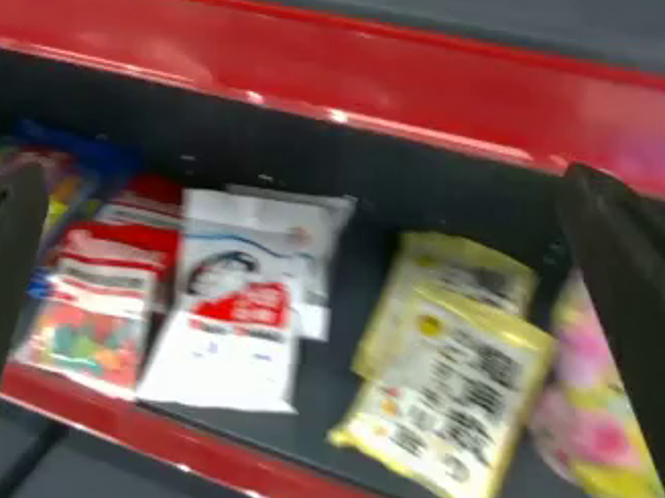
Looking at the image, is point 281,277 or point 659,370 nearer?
point 659,370

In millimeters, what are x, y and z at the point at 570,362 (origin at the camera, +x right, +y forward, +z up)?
(178, 540, -86)

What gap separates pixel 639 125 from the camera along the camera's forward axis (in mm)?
243

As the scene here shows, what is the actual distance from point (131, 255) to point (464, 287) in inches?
13.17

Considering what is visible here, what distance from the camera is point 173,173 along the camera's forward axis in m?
0.801

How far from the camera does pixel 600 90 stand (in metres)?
0.241

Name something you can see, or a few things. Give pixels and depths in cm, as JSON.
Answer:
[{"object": "shelf", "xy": [454, 68], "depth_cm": 24.8}]

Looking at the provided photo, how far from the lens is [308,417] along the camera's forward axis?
0.607m

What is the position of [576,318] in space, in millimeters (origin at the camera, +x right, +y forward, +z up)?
(177, 522, -50)

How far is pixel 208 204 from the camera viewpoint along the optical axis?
68.7cm

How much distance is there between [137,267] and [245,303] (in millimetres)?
115

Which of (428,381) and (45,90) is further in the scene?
(45,90)

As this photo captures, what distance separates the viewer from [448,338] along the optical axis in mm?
641

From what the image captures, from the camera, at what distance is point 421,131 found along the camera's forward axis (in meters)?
0.261

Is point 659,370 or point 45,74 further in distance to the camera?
point 45,74

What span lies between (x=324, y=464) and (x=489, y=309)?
0.218 m

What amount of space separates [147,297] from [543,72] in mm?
478

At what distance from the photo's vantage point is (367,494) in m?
0.575
